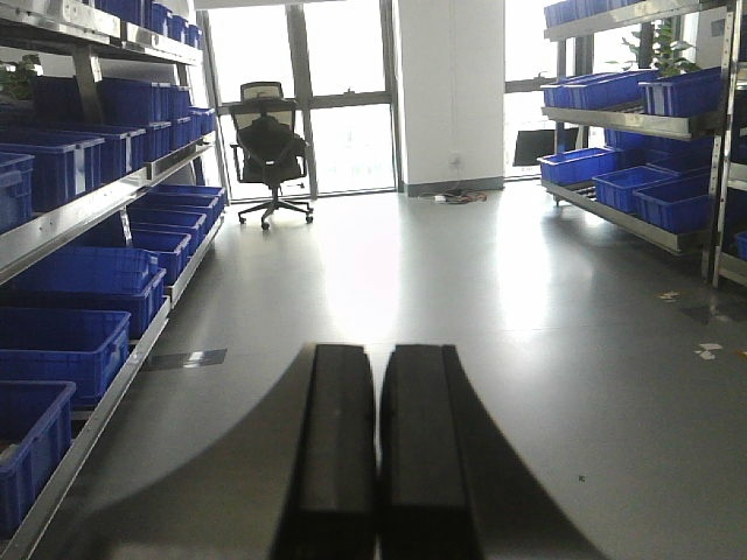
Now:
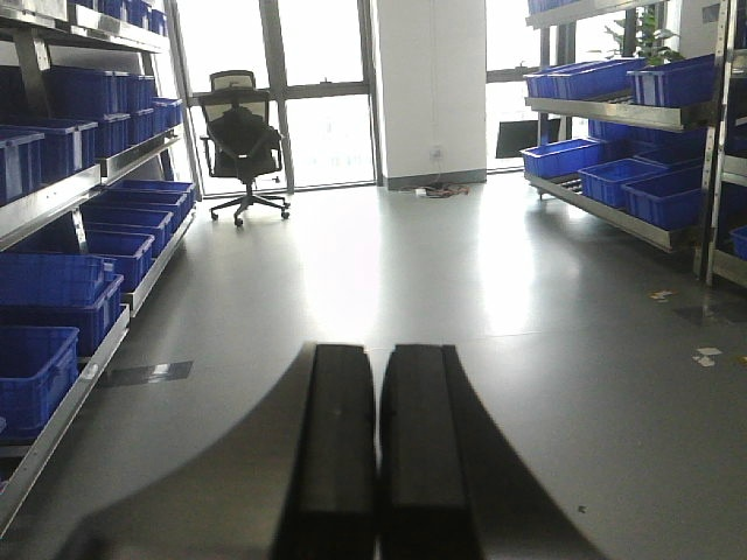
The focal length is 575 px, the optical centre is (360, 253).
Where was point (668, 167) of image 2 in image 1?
[678, 174]
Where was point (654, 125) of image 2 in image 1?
[663, 134]
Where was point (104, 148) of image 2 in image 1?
[149, 153]
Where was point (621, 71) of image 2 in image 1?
[634, 82]
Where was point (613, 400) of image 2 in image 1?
[617, 388]
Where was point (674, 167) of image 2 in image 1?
[684, 174]
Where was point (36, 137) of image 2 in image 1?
[98, 141]
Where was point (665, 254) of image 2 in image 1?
[675, 257]
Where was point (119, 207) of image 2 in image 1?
[156, 208]
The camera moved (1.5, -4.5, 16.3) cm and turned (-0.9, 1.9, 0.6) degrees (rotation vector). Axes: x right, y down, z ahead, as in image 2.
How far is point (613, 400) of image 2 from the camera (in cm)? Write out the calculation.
Same point in image 1: (617, 388)
Lens distortion: small
With the camera's turn undone = (617, 388) rotated by (0.9, -1.9, -0.6) degrees = (595, 374)
Shift in y = 374 - 400 = -26 px
Pixels from centre = 374 - 253 = 121 px
Depth = (focal length × move down - pixels from centre × move ahead) / shift = (575 × (-4.5) - 121 × 16.3) / (-26) = (-2587.5 - 1972.3) / (-26) = -4559.8 / (-26) = 175.4 cm
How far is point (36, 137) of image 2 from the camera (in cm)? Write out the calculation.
Same point in image 1: (98, 141)
Lens distortion: small
With the camera's turn undone = (98, 141) rotated by (0.9, -1.9, -0.6) degrees = (72, 133)
Shift in x = 72 - 36 = 36 px
Pixels from centre = 72 - 360 = -288 px
Depth = (focal length × move right - pixels from centre × move ahead) / shift = (575 × 1.5 - (-288) × 16.3) / 36 = (862.5 - (-4694.4)) / 36 = 5556.9 / 36 = 154.4 cm
